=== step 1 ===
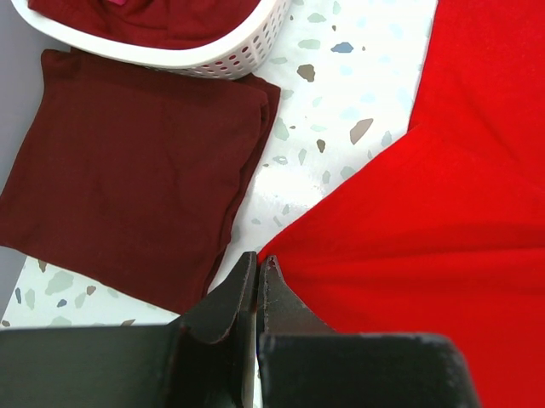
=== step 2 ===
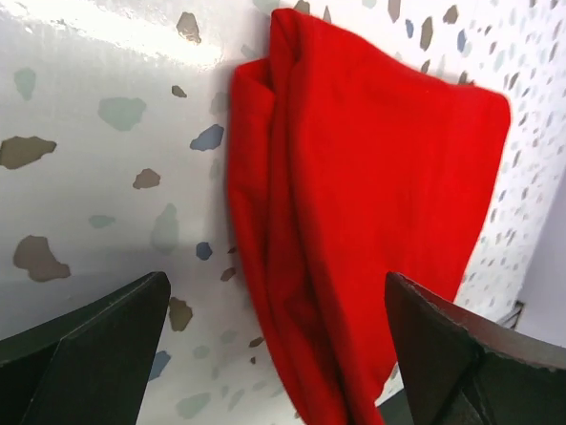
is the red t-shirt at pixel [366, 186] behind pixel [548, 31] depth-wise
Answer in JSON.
{"value": false}
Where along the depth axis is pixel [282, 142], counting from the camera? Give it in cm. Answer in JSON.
{"value_cm": 15.3}
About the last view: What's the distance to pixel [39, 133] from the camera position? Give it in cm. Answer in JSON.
{"value_cm": 11.2}
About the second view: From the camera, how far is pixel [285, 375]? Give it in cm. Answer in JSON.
{"value_cm": 17.2}
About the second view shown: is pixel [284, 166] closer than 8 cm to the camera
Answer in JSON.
{"value": false}
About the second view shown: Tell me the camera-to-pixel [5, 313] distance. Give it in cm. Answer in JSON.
{"value_cm": 12.0}
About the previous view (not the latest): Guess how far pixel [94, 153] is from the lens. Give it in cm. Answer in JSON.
{"value_cm": 31.0}
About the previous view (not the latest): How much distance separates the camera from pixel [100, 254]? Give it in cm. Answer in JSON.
{"value_cm": 29.8}
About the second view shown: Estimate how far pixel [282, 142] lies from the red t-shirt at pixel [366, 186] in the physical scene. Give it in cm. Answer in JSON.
{"value_cm": 6.3}
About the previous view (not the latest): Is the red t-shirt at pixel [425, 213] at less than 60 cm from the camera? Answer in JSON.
{"value": true}
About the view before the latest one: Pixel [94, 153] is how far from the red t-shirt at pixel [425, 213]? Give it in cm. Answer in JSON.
{"value_cm": 30.0}
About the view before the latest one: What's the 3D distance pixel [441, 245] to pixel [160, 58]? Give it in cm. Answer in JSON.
{"value_cm": 25.3}
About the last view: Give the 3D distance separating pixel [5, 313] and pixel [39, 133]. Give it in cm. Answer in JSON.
{"value_cm": 5.9}
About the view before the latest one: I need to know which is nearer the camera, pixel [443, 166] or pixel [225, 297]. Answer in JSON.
{"value": "pixel [225, 297]"}
